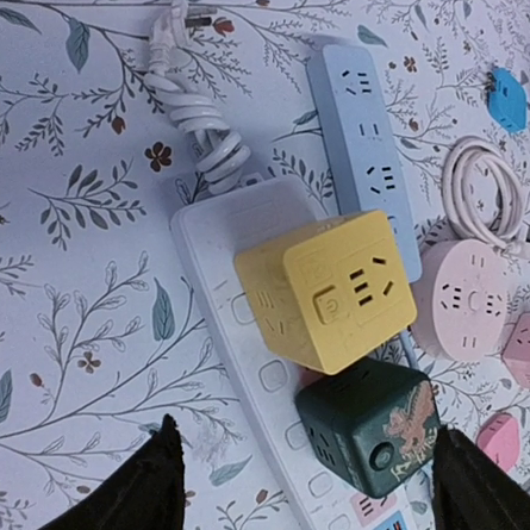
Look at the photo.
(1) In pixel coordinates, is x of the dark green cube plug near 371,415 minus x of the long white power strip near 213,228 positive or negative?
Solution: positive
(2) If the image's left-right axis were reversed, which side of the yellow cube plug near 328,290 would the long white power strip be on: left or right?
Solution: right
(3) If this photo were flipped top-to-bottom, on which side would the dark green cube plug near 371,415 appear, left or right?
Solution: right
